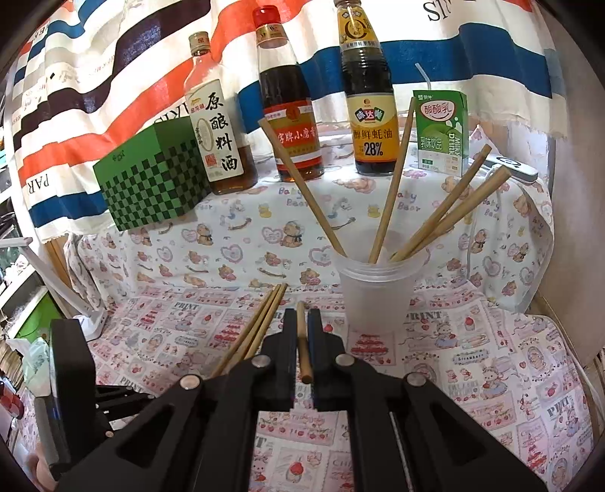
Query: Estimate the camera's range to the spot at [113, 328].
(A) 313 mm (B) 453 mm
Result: (A) 313 mm
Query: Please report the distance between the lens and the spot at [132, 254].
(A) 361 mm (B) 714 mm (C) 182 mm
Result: (A) 361 mm
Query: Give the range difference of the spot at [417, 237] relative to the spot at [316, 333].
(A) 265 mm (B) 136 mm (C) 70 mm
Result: (C) 70 mm
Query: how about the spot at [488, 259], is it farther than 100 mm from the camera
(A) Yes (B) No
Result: (A) Yes
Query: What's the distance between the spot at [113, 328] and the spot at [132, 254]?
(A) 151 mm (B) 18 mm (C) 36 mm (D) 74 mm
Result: (A) 151 mm
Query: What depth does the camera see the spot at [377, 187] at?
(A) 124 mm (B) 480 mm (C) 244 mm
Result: (C) 244 mm
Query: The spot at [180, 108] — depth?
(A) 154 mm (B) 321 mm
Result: (B) 321 mm
